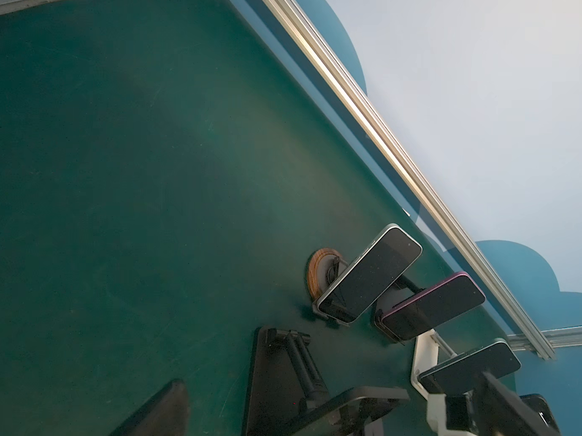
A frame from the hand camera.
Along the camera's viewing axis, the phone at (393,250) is 35 cm out.
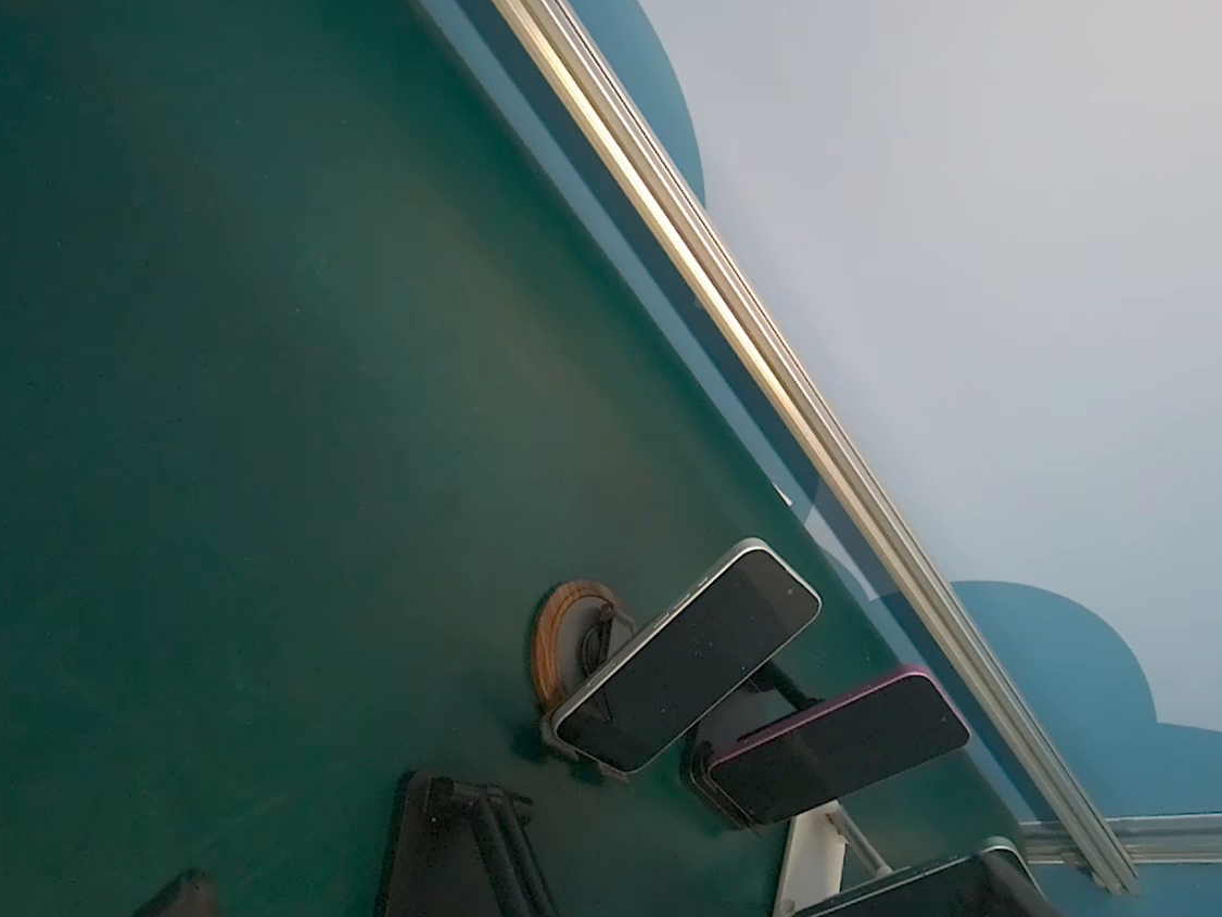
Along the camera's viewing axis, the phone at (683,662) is 37 cm out.
